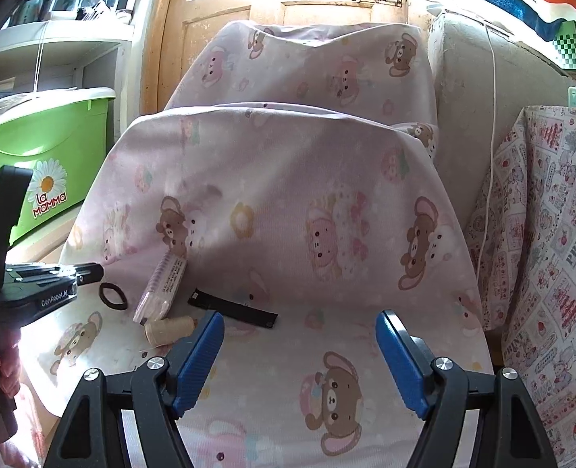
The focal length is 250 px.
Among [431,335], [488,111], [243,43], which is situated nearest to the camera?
[431,335]

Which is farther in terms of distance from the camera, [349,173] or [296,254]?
[296,254]

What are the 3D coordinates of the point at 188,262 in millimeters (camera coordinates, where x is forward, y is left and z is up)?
(258, 111, -31)

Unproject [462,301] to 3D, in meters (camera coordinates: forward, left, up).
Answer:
(0.244, -0.217, -0.082)

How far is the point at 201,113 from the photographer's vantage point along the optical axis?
0.694 ft

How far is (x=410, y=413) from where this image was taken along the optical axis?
0.475 feet

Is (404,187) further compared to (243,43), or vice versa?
(243,43)

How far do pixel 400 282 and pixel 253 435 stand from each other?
200 mm

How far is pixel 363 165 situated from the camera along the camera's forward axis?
19.9cm

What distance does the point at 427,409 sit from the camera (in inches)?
2.02

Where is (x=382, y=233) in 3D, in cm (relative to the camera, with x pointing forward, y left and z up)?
(22.0, -8.8, 0.1)

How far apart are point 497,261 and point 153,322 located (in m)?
0.447

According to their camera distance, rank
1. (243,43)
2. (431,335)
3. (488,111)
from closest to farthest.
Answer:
(431,335), (488,111), (243,43)

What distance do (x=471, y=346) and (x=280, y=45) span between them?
0.501 meters

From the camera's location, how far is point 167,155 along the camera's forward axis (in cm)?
23.2

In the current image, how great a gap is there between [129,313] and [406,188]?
314 mm

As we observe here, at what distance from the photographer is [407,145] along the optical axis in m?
0.192

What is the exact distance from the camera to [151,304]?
0.195 metres

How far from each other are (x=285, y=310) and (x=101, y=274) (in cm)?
20.6

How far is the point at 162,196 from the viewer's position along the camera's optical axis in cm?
24.3

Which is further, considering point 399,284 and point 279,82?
point 279,82

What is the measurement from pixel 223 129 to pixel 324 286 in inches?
7.20

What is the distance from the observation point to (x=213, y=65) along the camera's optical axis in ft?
1.204
